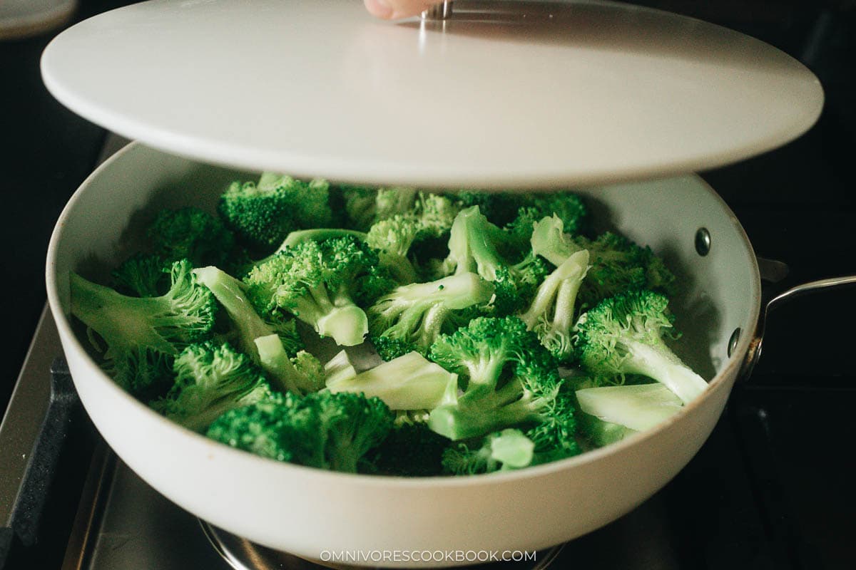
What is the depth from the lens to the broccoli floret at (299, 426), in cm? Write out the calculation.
Opposite edges: (223, 413), (385, 438)
Physical size parallel to the image plane ~ 6.2 cm
Size in pixels = sqrt((385 - 223)**2 + (438 - 413)**2) = 164 px
Focal length ~ 1300 px
Distance = focal length * physical size / size in pixels = 1300 * 6.2 / 164 = 49.1 cm
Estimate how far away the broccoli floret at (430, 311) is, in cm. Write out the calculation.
Opposite edges: (384, 337), (471, 272)
Physical size parallel to the image plane ~ 4.7 cm
Size in pixels = sqrt((471 - 384)**2 + (337 - 272)**2) = 109 px
Distance = focal length * physical size / size in pixels = 1300 * 4.7 / 109 = 56.1 cm
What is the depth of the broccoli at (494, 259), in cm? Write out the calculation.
Opposite edges: (477, 205), (477, 310)
Physical size parallel to the image plane ~ 4.7 cm
Size in pixels = 310 - 205 = 105 px
Distance = focal length * physical size / size in pixels = 1300 * 4.7 / 105 = 58.2 cm
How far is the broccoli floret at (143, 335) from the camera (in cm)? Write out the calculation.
Opposite edges: (72, 273), (144, 391)
Physical size parallel to the image plane ~ 5.8 cm
Size in pixels = sqrt((144 - 72)**2 + (391 - 273)**2) = 138 px
Distance = focal length * physical size / size in pixels = 1300 * 5.8 / 138 = 54.6 cm
